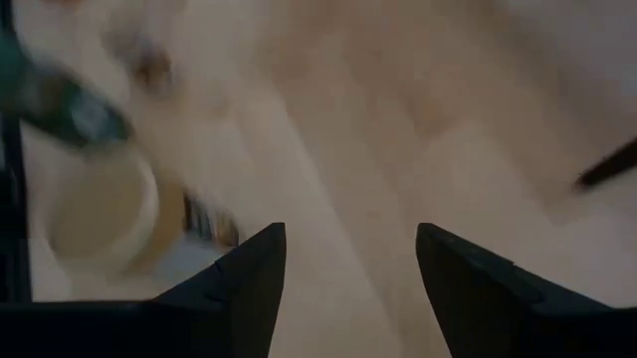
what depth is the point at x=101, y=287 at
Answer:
approx. 24.8 cm
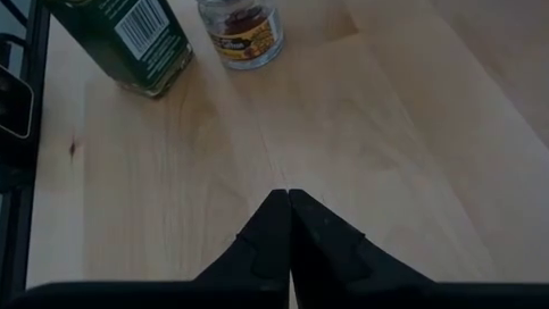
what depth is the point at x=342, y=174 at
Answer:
approx. 17.3 cm
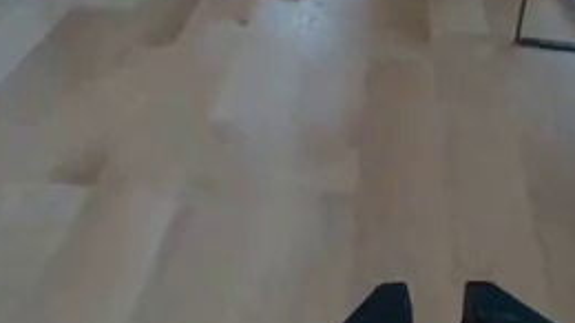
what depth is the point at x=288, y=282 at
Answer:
approx. 30.9 cm
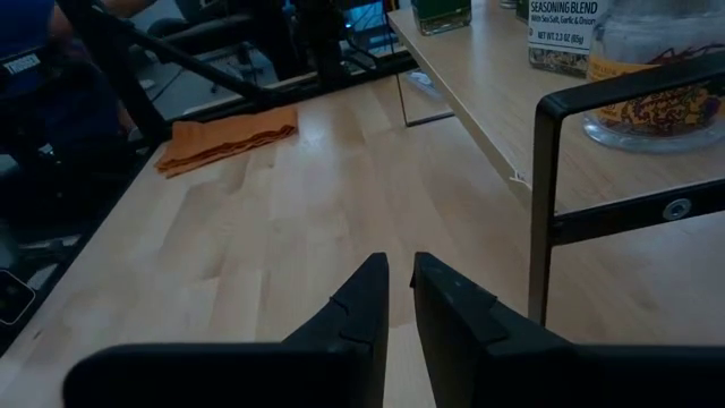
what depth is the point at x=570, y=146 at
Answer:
approx. 13.1 cm
